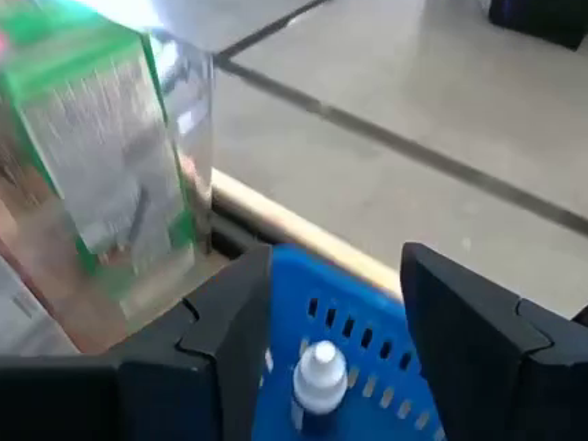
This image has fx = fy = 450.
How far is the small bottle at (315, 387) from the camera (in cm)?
15.0
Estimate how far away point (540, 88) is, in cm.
193.0
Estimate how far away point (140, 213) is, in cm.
15.0
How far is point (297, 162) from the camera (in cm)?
152.5
